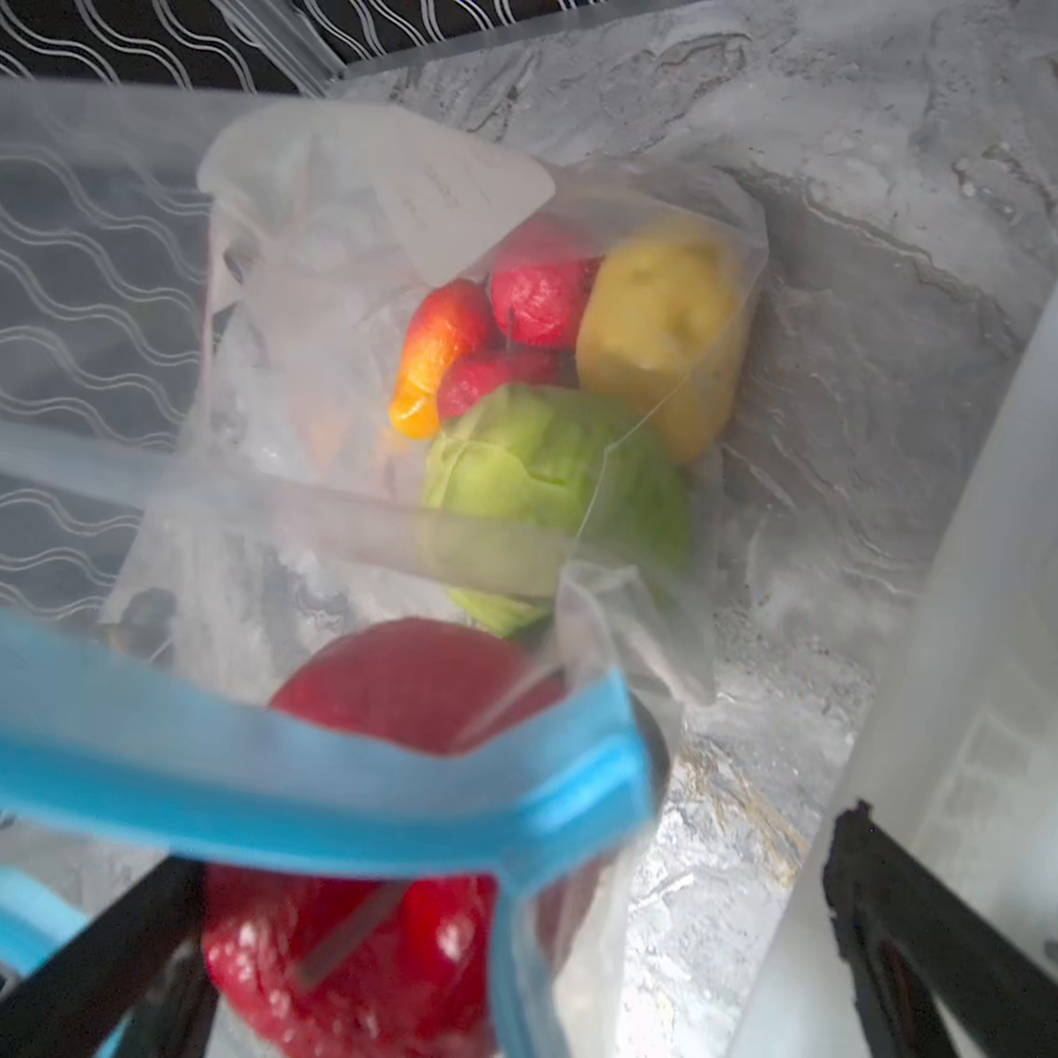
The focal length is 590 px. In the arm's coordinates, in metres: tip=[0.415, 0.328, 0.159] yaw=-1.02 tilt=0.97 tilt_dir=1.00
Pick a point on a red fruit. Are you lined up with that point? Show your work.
Red fruit: pixel (526, 306)
Going straight down, the gripper lands at: (529, 849)
Gap right in the image ≈ -0.052 m
Gap up in the image ≈ 0.177 m
Image right, in the arm's axes = (cos(yaw), sin(yaw)) = (cos(-1.02), sin(-1.02)) = (0.523, -0.852)
Image up, in the arm's axes = (-sin(yaw), cos(yaw)) = (0.852, 0.523)
Move = gap right * image right + gap up * image up = -0.052 * (0.523, -0.852) + 0.177 * (0.852, 0.523) = (0.124, 0.137) m
New position = tip + move = (0.415, 0.328) + (0.124, 0.137) = (0.539, 0.465) m
Length of the move = sqrt(0.124^2 + 0.137^2) = 0.185 m
Lined up (within 0.02 m)? 0.185 >= 0.02, so no
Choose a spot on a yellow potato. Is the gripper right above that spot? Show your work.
Yellow potato: pixel (662, 339)
Going straight down, the gripper lands at: (529, 849)
Gap right in the image ≈ 0.001 m
Gap up in the image ≈ 0.147 m
Image right, in the arm's axes = (cos(yaw), sin(yaw)) = (cos(-1.02), sin(-1.02)) = (0.523, -0.852)
Image up, in the arm's axes = (-sin(yaw), cos(yaw)) = (0.852, 0.523)
Move = gap right * image right + gap up * image up = 0.001 * (0.523, -0.852) + 0.147 * (0.852, 0.523) = (0.126, 0.076) m
New position = tip + move = (0.415, 0.328) + (0.126, 0.076) = (0.541, 0.404) m
Length of the move = sqrt(0.126^2 + 0.076^2) = 0.147 m
Lined up (within 0.02 m)? 0.147 >= 0.02, so no
